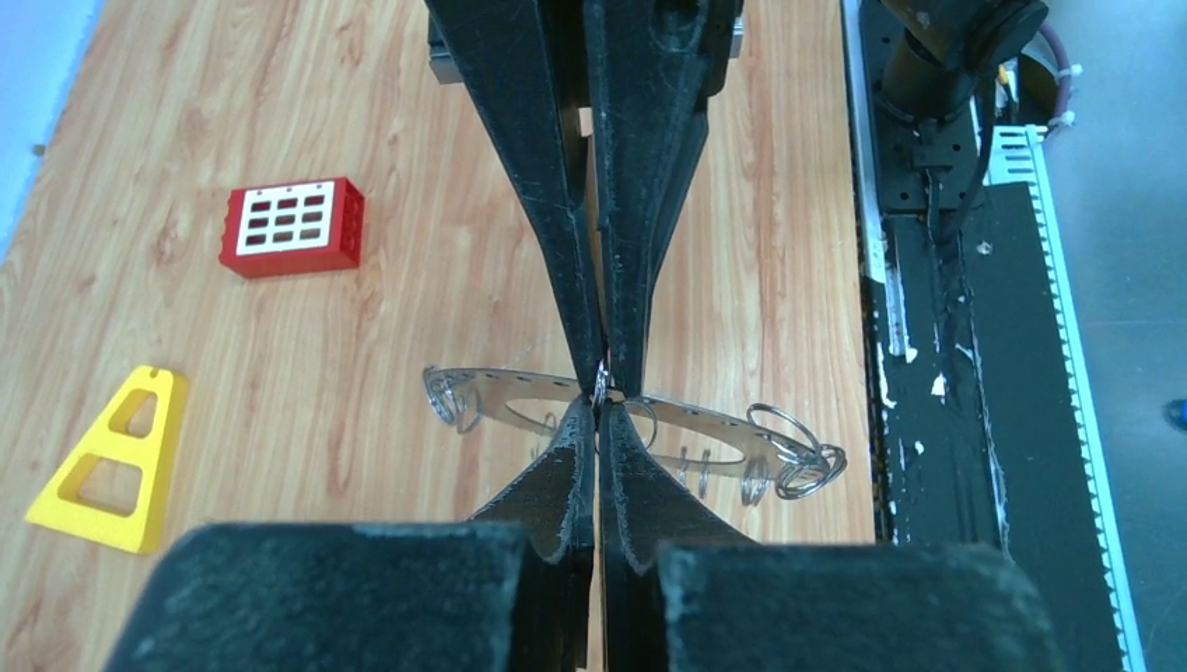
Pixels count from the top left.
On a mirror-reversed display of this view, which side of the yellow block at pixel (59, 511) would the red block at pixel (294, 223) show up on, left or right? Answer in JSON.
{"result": "left"}
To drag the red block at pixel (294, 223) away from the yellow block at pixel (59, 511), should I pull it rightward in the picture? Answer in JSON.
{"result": "yes"}
